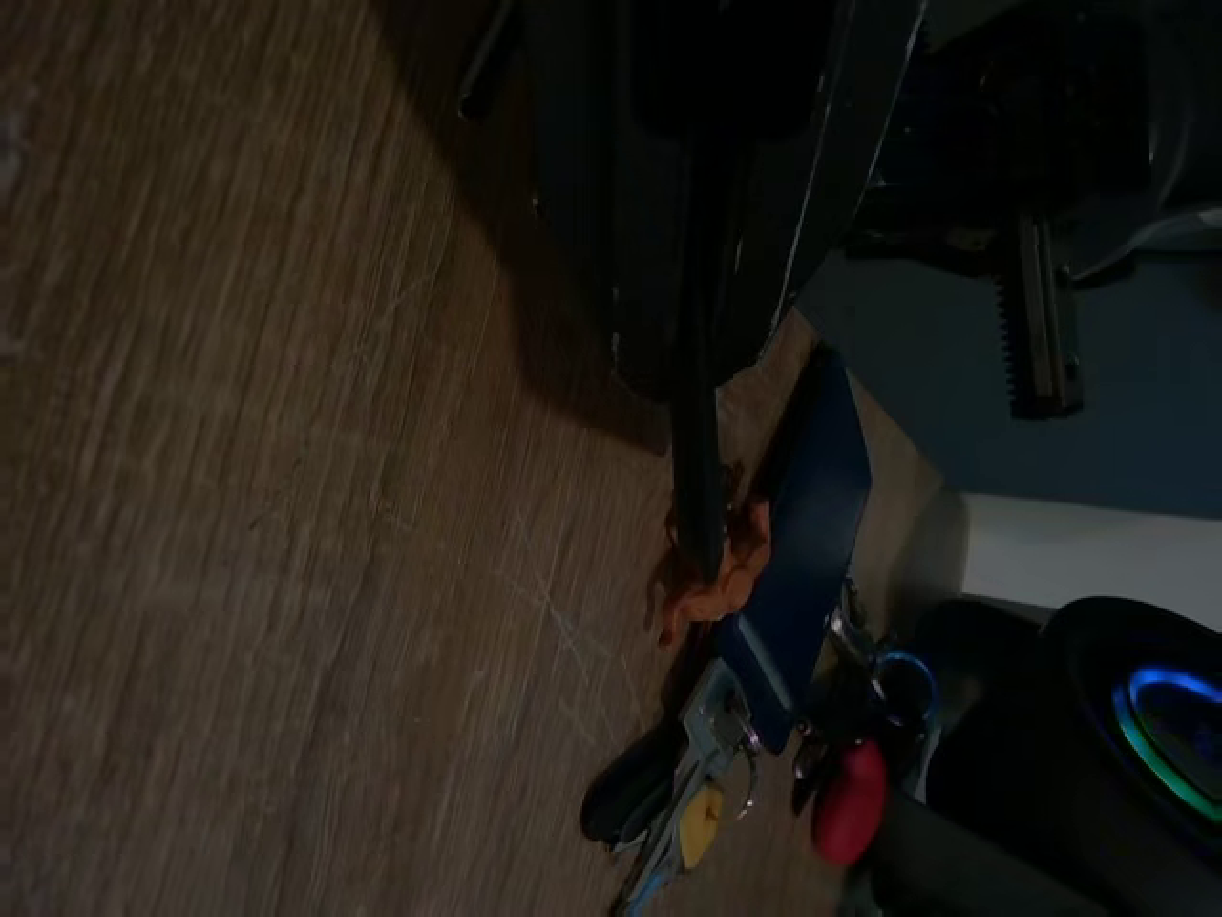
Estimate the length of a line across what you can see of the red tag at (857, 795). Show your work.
True size ~ 4.3 cm
Endpoints: (823, 856), (881, 755)
Apparent size = sqrt((881 - 823)**2 + (856 - 755)**2) = 116 px
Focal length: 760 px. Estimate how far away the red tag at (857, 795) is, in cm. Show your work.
Depth = focal length * true size / apparent size = 760 * 4.3 / 116 = 28.2 cm
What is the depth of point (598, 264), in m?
0.08
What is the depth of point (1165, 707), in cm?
29.4
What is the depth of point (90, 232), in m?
0.07
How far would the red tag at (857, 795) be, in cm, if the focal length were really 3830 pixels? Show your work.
Depth = focal length * true size / apparent size = 3830 * 4.3 / 116 = 142.0 cm
